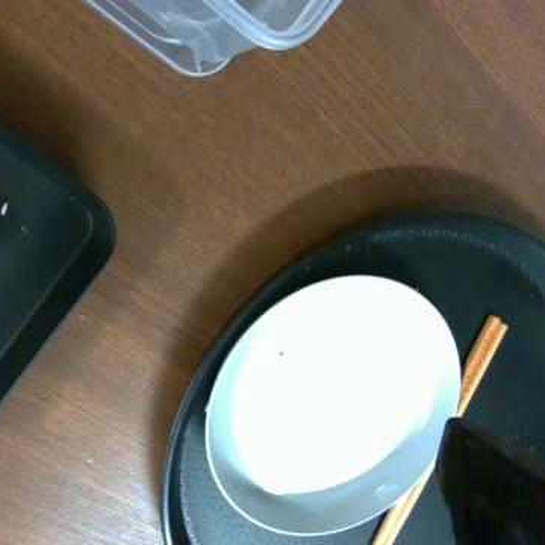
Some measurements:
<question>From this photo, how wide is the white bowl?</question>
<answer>around 19.0 centimeters</answer>
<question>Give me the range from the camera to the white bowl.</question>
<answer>around 34.3 centimeters</answer>
